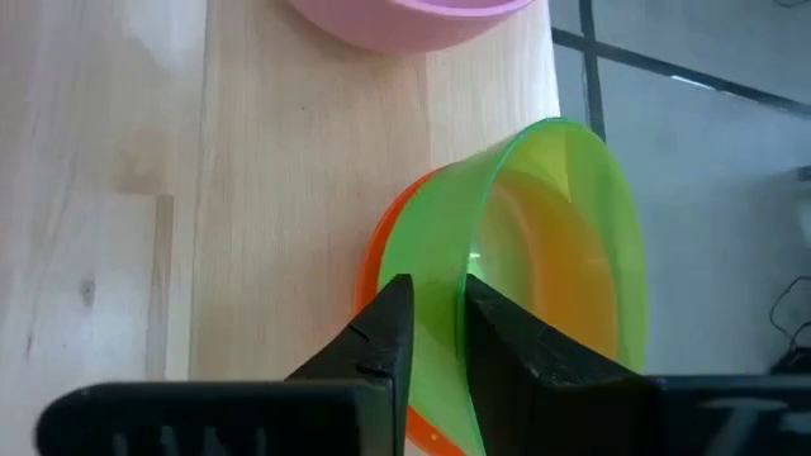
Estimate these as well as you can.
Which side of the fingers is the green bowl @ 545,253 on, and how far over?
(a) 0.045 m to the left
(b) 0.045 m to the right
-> b
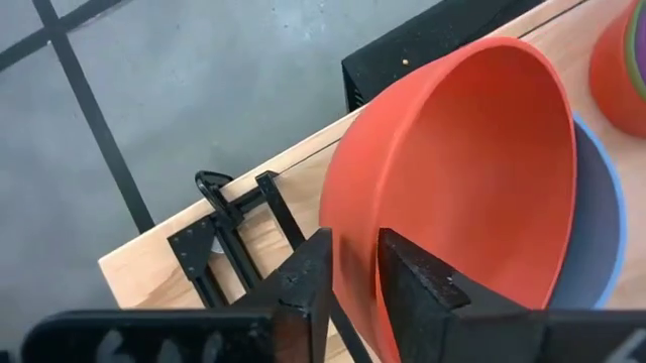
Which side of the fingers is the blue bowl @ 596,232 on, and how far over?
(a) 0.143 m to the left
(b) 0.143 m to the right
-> b
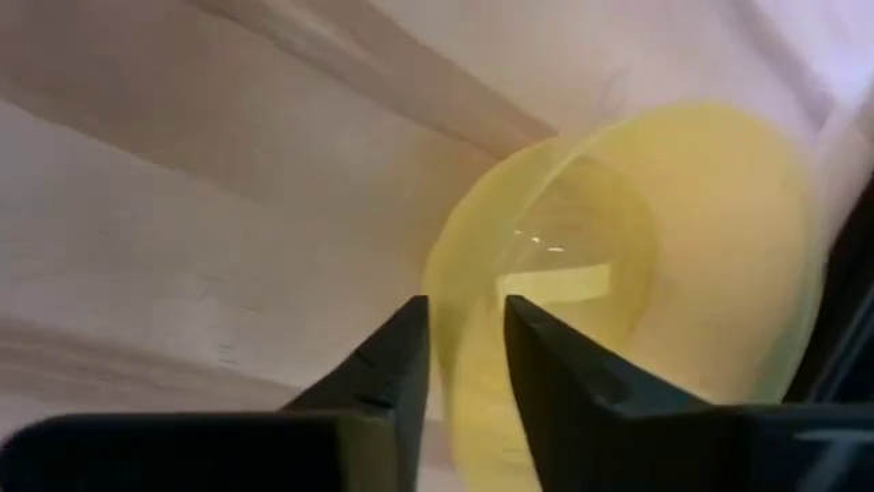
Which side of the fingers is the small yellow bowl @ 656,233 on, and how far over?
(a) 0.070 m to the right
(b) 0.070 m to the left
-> a
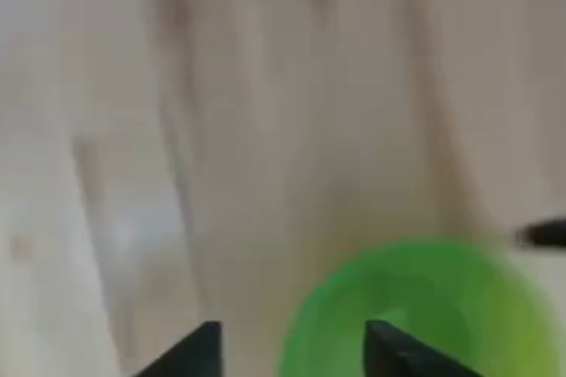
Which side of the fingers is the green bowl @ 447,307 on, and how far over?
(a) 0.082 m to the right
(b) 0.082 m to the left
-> a
